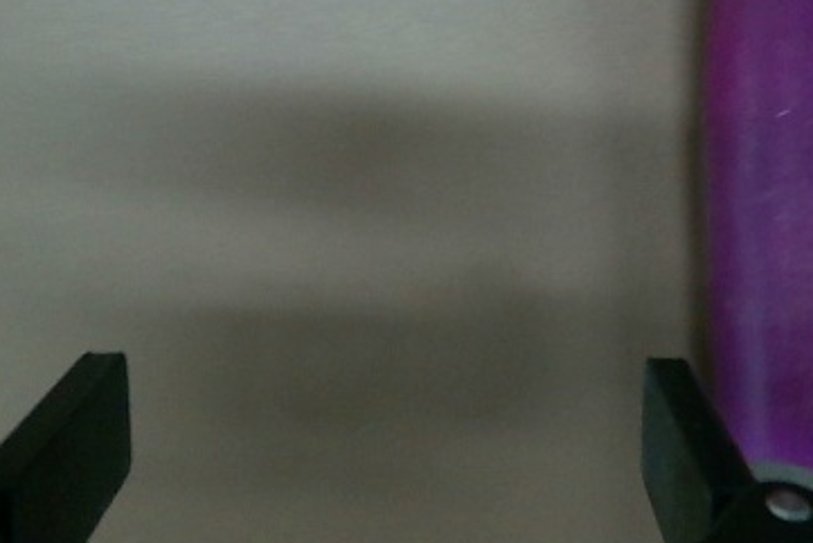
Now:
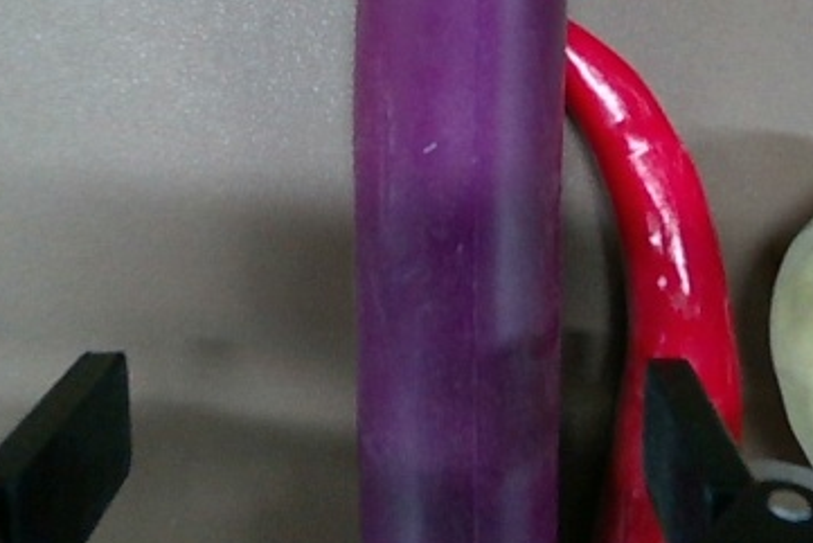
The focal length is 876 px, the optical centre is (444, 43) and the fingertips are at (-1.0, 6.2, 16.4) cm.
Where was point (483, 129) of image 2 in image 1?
out of view
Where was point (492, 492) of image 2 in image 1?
out of view
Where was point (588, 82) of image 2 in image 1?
out of view
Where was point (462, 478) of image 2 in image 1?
[802, 327]
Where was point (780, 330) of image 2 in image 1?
out of view
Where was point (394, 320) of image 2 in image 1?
[753, 227]
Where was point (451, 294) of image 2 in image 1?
[795, 209]
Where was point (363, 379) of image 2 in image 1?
[722, 264]
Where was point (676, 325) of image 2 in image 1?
out of view
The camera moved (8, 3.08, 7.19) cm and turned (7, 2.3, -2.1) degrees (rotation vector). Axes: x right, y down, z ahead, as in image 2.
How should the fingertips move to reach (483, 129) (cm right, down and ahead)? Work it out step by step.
In image 1: out of view, so can't triangulate
Depth ≈ 15.5 cm
Right of the camera = (x − centre x) × depth ÷ focal length = (483 − 444) × 15.5 ÷ 876 = 0.7 cm
Down from the camera = (y − centre y) × depth ÷ focal length = (129 − 43) × 15.5 ÷ 876 = 1.5 cm
From the fingertips = (right, down, depth) − fingertips = (0.7, 1.5, 15.5) − (-1.0, 6.2, 16.4) = (1.7, -4.7, -0.9) cm
Between the fingers? no
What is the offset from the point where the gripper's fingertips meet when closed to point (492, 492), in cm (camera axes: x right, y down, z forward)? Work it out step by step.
In image 1: out of view, so can't triangulate
Depth ≈ 15.5 cm
Right of the camera = (x − centre x) × depth ÷ focal length = (492 − 444) × 15.5 ÷ 876 = 0.8 cm
Down from the camera = (y − centre y) × depth ÷ focal length = (492 − 43) × 15.5 ÷ 876 = 7.9 cm
From the fingertips = (right, down, depth) − fingertips = (0.8, 7.9, 15.5) − (-1.0, 6.2, 16.4) = (1.8, 1.7, -0.9) cm
Between the fingers? maybe
